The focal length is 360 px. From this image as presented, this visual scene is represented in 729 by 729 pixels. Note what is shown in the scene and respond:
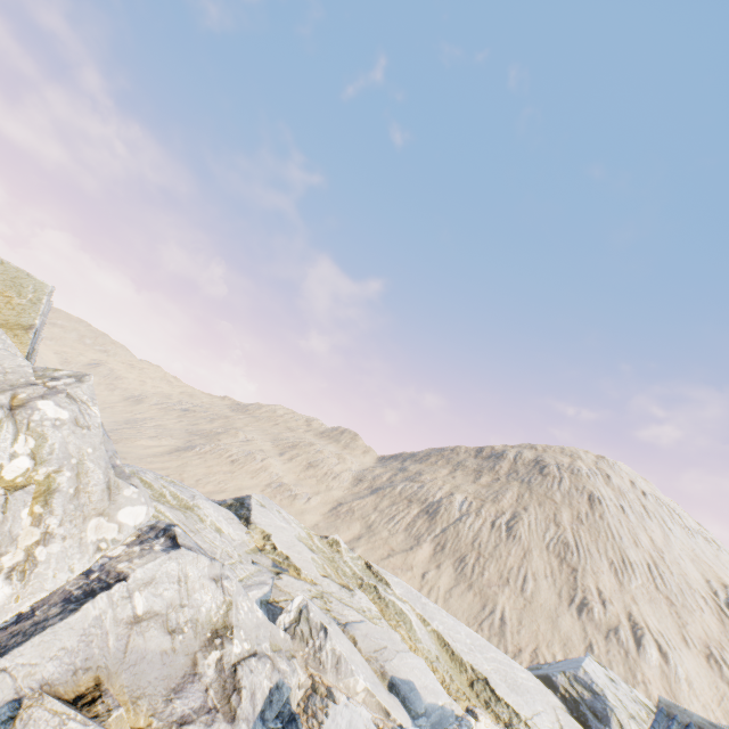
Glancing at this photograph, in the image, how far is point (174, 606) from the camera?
8.85 m

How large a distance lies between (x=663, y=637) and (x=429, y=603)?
147ft

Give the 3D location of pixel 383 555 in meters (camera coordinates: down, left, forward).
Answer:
(28.90, -2.85, 55.22)

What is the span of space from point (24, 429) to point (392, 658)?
13.8 meters

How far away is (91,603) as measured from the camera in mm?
7590

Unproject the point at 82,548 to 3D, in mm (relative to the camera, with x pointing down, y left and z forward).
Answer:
(3990, 6115, 7906)

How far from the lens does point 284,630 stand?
37.6 feet

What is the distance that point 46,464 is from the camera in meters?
8.38

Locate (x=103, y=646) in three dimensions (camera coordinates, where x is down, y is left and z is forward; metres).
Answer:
(5.76, 5.34, 7.44)

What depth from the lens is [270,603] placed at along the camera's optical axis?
14430mm

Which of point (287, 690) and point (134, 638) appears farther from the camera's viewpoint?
point (287, 690)

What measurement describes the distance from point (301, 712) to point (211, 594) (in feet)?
14.3

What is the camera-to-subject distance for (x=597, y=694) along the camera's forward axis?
66.0 feet

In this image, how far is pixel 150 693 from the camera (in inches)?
301

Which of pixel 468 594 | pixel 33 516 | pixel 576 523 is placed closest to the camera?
pixel 33 516

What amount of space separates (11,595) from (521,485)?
83.4 meters

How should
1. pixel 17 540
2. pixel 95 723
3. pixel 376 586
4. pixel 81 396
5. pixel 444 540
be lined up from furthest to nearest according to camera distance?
pixel 444 540 → pixel 376 586 → pixel 81 396 → pixel 17 540 → pixel 95 723

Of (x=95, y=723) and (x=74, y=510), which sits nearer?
(x=95, y=723)

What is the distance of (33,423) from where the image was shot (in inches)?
344

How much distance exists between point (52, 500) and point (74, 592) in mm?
2044

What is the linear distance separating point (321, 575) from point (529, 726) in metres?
11.0

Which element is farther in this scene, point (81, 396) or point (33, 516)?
point (81, 396)

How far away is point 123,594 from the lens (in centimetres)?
813
